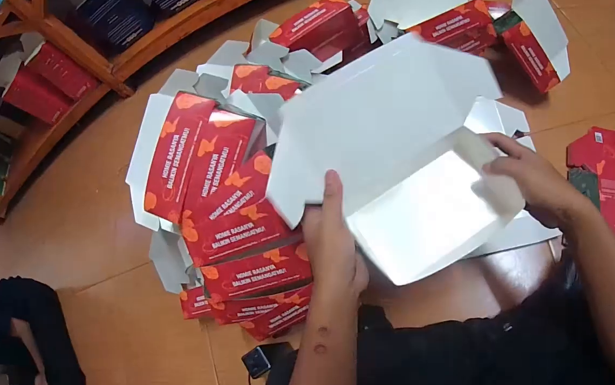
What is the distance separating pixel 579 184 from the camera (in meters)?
0.51

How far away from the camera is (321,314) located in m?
0.33

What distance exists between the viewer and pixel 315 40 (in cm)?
64.5

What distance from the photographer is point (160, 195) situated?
0.42 m

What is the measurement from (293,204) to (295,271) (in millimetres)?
139

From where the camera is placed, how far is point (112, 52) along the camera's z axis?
1173mm

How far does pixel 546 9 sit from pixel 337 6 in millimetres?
498

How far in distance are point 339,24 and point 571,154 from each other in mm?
583

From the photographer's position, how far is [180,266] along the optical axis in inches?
27.75

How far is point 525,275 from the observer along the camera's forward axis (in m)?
0.51

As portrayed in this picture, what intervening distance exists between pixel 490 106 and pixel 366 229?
18.85 inches

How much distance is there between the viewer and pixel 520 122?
60.7 centimetres

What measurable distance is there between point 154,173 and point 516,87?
799 mm

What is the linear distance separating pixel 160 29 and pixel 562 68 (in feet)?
4.53

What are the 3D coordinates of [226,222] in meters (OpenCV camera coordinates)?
(-0.108, 0.037, 0.432)

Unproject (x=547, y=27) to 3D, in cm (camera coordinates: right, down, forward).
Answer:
(53.5, -41.8, 56.0)

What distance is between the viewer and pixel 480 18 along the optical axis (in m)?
0.51

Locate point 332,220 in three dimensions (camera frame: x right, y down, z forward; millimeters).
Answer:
(25, 28, 333)
